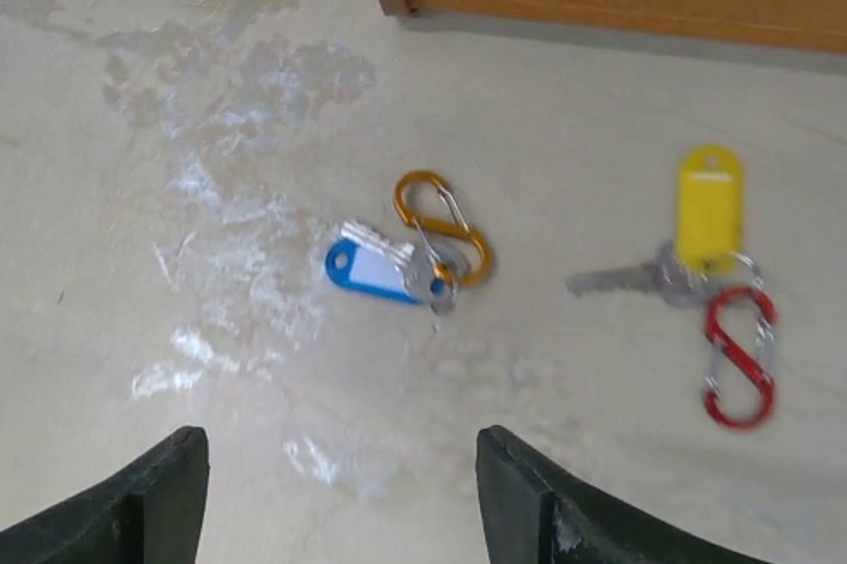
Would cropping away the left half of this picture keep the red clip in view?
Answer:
yes
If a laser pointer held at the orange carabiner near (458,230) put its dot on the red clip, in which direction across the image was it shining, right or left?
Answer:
right
